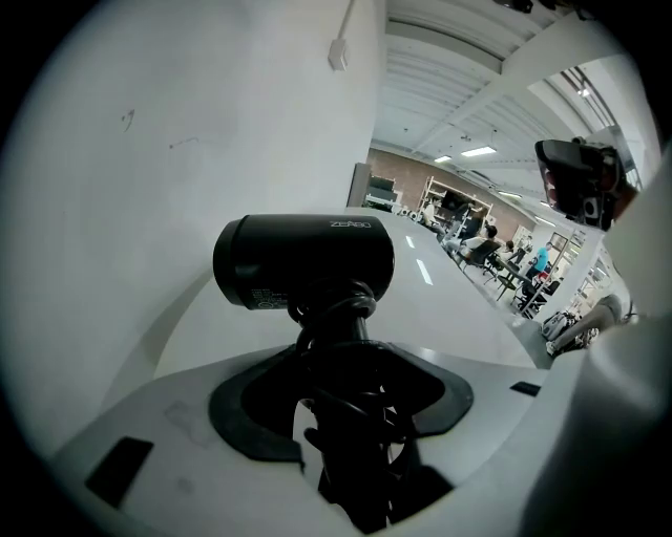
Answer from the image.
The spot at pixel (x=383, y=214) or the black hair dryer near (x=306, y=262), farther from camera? the spot at pixel (x=383, y=214)
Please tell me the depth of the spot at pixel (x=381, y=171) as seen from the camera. 468.9 centimetres
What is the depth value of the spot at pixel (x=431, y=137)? 263.6 centimetres
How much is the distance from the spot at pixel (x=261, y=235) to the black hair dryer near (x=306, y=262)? 3.7 centimetres
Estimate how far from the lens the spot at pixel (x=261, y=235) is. 10.3 centimetres
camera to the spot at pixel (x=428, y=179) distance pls 443.7 centimetres
